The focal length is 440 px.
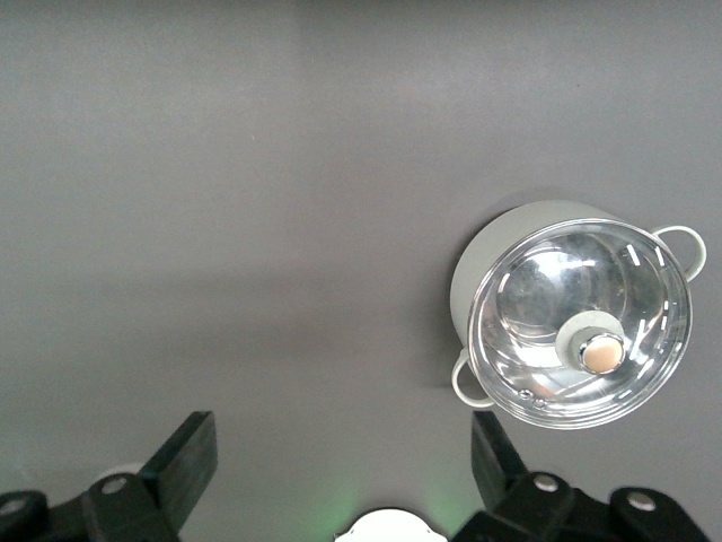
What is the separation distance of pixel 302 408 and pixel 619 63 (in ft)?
2.032

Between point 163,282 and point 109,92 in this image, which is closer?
point 109,92

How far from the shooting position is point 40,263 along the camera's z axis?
608 mm

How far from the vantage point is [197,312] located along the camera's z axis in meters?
0.621

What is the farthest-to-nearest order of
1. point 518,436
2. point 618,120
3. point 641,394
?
1. point 518,436
2. point 618,120
3. point 641,394

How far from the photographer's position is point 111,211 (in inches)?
22.97

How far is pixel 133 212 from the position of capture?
583 millimetres

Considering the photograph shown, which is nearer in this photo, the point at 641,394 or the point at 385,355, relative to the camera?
the point at 641,394

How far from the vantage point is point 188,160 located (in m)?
0.562

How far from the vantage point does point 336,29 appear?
51.3 centimetres

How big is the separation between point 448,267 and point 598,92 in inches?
10.97

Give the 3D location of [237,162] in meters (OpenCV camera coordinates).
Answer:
(-0.163, -0.142, 0.560)

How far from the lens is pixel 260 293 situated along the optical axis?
2.000ft

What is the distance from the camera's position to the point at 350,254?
1.937 feet

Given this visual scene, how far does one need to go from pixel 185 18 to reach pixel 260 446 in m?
0.601

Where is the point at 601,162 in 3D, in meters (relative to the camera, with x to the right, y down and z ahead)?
(0.299, -0.139, 0.545)

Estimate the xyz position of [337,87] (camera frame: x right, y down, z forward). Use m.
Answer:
(-0.032, -0.226, 0.531)

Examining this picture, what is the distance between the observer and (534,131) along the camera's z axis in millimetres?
538

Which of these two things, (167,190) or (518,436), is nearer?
(167,190)

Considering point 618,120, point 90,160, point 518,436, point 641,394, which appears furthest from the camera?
point 518,436

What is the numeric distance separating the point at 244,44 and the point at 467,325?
1.382ft

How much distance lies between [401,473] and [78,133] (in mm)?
667

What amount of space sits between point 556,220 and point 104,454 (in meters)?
0.748
